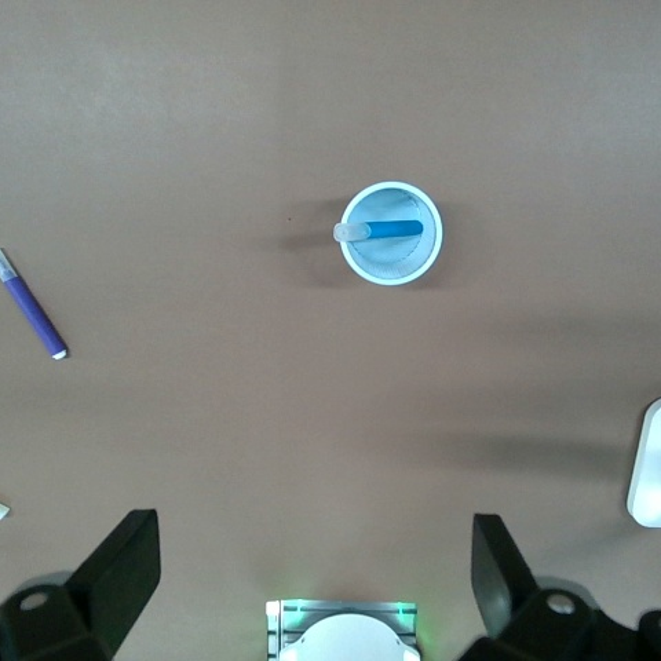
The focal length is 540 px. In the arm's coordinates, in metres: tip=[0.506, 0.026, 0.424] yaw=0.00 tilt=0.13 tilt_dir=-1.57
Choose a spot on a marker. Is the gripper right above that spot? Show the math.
Marker: pixel (387, 230)
Going straight down, the gripper lands at: (341, 290)
Gap right in the image ≈ 0.045 m
Gap up in the image ≈ 0.066 m
Image right, in the arm's axes = (cos(yaw), sin(yaw)) = (cos(0.00), sin(0.00)) = (1.000, 0.000)
Image up, in the arm's axes = (-sin(yaw), cos(yaw)) = (0.000, 1.000)
Move = gap right × image right + gap up × image up = 0.045 × (1.000, 0.000) + 0.066 × (0.000, 1.000) = (0.045, 0.066) m
Goal = tip + move = (0.506, 0.026) + (0.045, 0.066) = (0.551, 0.092) m
Distance to move = √(0.045² + 0.066²) = 0.080 m
Lined up (within 0.02 m)? 0.080 ≥ 0.02, so no
